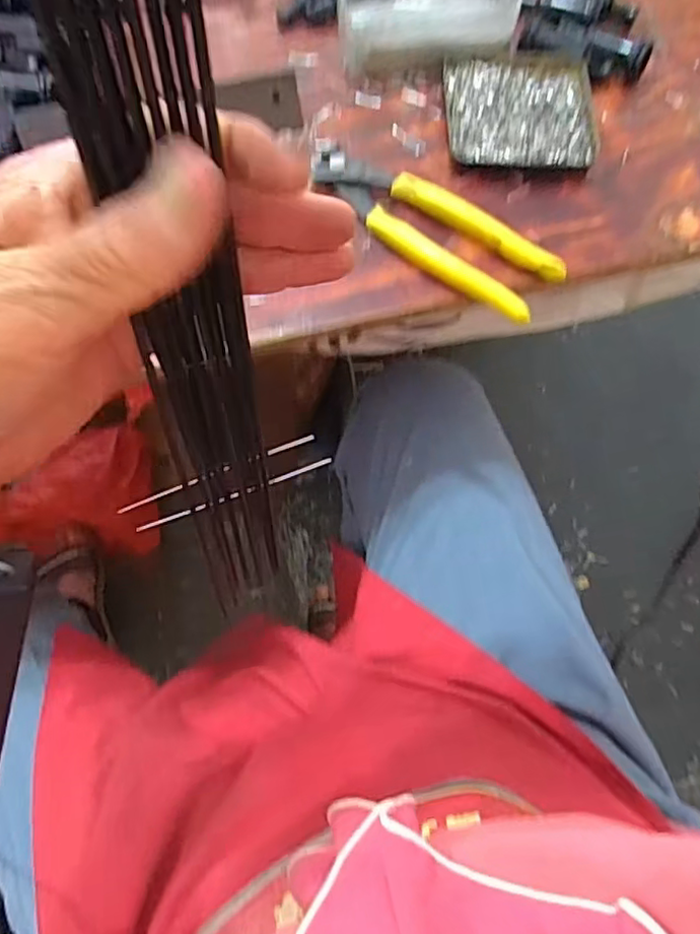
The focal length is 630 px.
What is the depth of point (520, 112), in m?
0.413
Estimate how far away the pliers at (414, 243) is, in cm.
38.3
